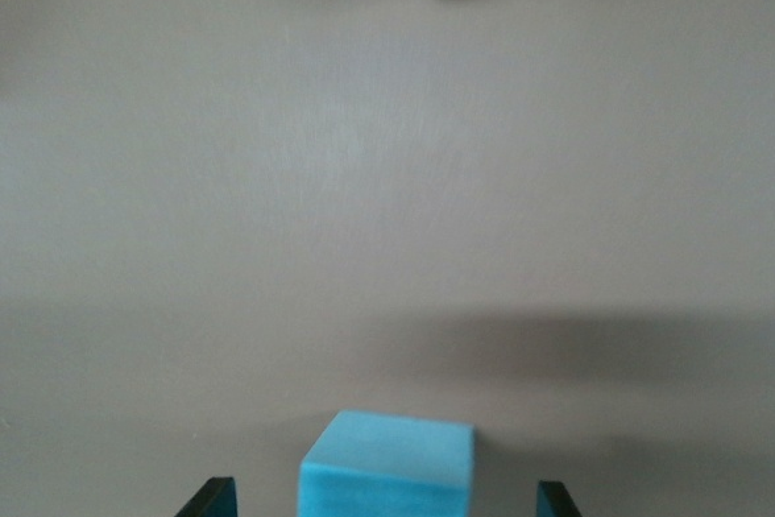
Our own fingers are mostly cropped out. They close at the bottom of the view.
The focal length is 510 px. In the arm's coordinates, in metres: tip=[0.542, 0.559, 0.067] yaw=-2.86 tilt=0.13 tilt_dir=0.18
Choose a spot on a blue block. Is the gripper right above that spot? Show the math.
Blue block: pixel (385, 479)
Where the gripper would land: (408, 449)
Error right in the picture ~ -0.006 m
Error up in the picture ~ -0.005 m
Picture right, in the arm's axes = (cos(yaw), sin(yaw)) = (cos(-2.86), sin(-2.86)) = (-0.961, -0.278)
Picture up, in the arm's axes = (-sin(yaw), cos(yaw)) = (0.278, -0.961)
Move = error right * picture right + error up * picture up = -0.006 * (-0.961, -0.278) + (-0.005) * (0.278, -0.961) = (0.004, 0.006) m
Target = tip + move = (0.542, 0.559) + (0.004, 0.006) = (0.546, 0.565) m
Distance to move = sqrt(0.004**2 + 0.006**2) = 0.007 m
Lined up (within 0.02 m)? 0.007 < 0.02, so yes
